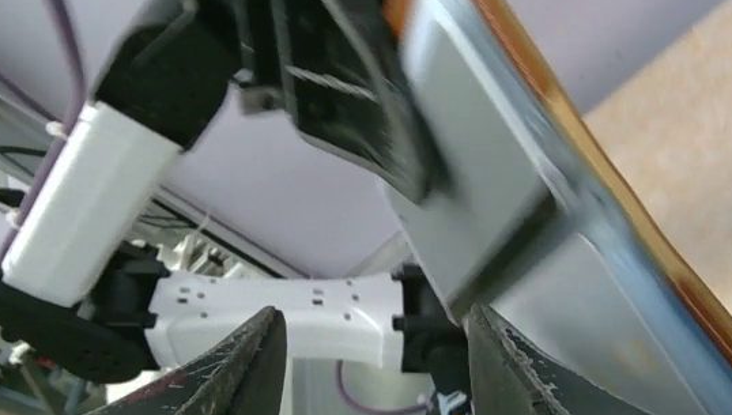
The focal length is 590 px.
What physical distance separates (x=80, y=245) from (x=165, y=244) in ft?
1.251

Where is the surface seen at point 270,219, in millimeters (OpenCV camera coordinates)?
(-127, 17, 797)

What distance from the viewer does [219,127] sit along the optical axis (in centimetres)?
71.2

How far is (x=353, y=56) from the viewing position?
18.8cm

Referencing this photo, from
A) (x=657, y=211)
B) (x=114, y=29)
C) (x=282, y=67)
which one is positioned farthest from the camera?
(x=114, y=29)

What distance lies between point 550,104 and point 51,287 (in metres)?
0.393

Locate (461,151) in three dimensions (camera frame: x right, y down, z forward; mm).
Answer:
(24, -14, 149)

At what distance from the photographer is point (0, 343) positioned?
51.1cm

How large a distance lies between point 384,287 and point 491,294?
30.6cm

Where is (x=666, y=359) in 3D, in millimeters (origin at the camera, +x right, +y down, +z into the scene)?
(57, 29, 107)

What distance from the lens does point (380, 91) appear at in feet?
0.536

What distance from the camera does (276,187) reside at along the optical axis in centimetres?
76.6

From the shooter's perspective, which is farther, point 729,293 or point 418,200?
point 729,293

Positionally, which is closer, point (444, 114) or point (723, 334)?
point (723, 334)

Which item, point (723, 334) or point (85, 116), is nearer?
point (723, 334)

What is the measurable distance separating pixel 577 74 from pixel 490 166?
607mm

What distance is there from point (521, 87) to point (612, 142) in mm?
530

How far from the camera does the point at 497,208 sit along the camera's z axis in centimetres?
14.4

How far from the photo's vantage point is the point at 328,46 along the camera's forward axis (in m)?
0.197

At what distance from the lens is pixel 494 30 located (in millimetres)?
127

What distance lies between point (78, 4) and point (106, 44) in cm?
4.4

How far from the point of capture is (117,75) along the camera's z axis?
1.015 feet

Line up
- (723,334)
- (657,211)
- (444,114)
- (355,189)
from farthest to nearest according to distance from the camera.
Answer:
(355,189), (657,211), (444,114), (723,334)
